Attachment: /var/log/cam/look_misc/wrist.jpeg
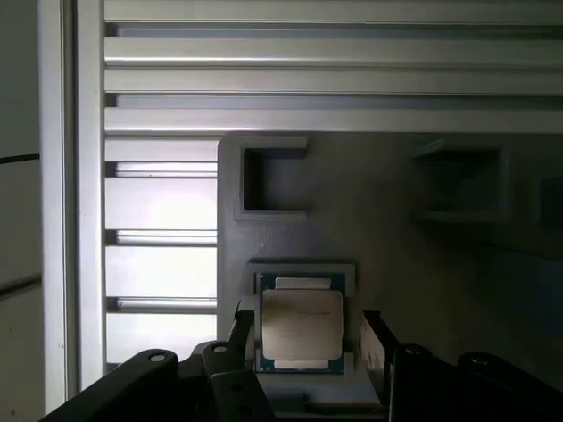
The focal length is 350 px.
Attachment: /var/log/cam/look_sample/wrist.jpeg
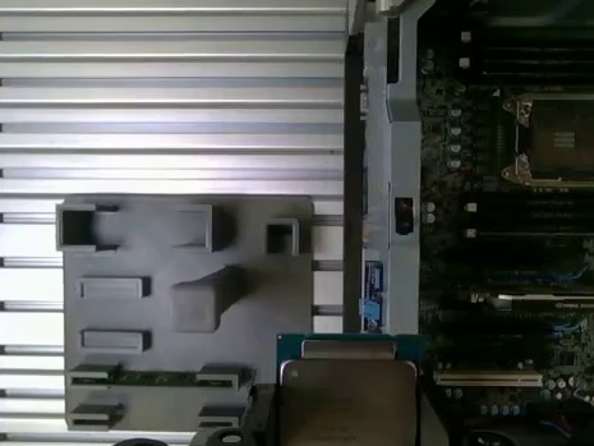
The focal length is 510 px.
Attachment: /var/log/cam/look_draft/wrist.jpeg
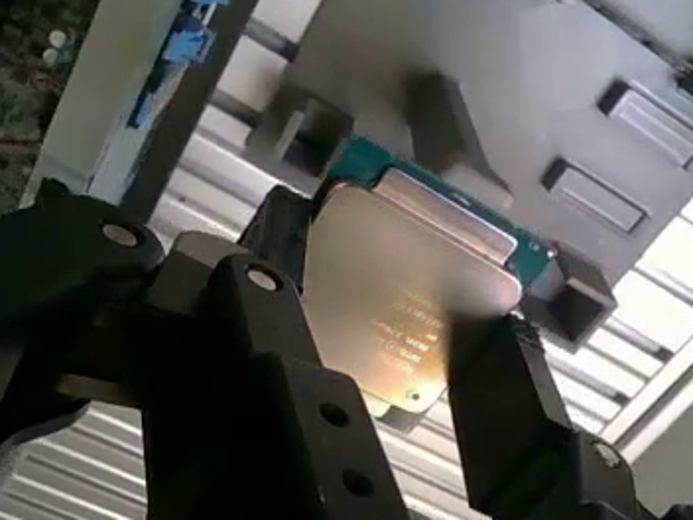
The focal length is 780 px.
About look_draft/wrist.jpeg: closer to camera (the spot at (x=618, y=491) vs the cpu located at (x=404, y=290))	the spot at (x=618, y=491)
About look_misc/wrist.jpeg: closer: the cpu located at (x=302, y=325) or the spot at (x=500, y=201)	the spot at (x=500, y=201)
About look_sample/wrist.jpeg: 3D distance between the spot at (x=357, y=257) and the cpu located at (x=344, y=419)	273 millimeters
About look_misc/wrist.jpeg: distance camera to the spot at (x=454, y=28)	200 millimeters
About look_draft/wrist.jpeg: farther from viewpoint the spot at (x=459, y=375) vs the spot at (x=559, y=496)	the spot at (x=459, y=375)
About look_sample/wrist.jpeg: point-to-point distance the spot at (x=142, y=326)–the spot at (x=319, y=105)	247 millimeters
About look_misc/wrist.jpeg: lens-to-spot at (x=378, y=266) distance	197 millimeters
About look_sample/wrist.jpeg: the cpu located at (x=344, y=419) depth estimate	155 millimeters
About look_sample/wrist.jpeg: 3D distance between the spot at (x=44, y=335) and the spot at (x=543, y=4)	496 millimeters
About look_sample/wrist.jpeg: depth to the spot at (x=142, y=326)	441 millimeters
